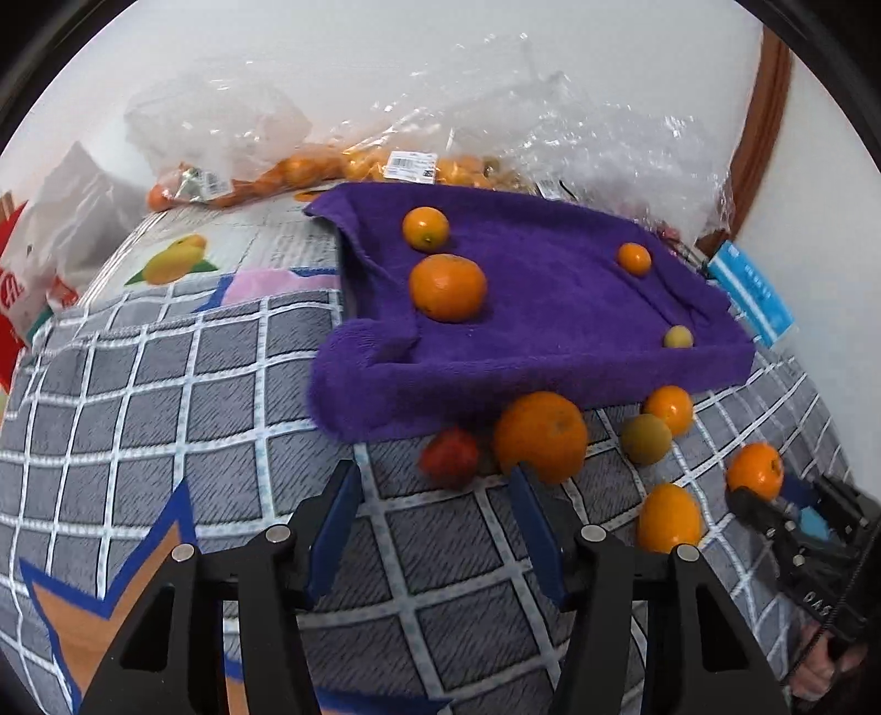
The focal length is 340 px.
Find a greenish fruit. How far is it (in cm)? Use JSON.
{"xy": [645, 438], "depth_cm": 14.3}
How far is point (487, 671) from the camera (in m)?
0.083
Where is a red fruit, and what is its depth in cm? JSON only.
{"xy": [450, 456], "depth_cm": 12.4}
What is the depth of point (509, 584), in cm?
10.7
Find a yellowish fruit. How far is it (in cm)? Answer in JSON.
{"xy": [677, 337], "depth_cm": 20.0}
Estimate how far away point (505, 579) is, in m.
0.108
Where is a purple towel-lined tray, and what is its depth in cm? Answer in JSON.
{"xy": [551, 329], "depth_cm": 20.1}
